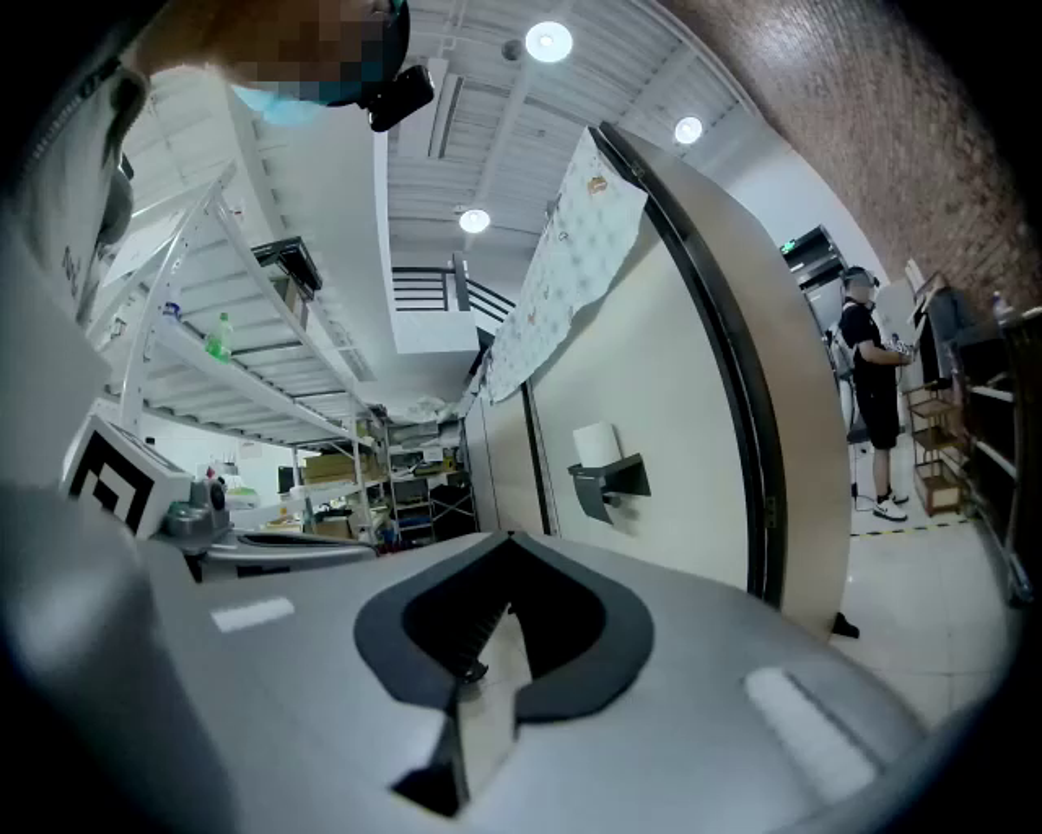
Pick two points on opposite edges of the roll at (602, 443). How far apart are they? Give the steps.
Real span ≈ 9.9 cm
Opposite edges: (577, 451), (618, 439)
Span in pixels = √((618 − 577)² + (451 − 439)²) = 43 px
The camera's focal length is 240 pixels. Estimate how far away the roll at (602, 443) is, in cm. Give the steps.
Distance from the camera = focal length × real span / span in pixels = 240 × 9.9 / 43 = 55.3 cm
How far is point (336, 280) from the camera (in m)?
1.533
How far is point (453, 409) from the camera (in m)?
3.648
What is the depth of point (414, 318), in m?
2.930
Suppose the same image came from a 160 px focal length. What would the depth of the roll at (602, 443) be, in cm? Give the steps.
Distance from the camera = focal length × real span / span in pixels = 160 × 9.9 / 43 = 36.8 cm
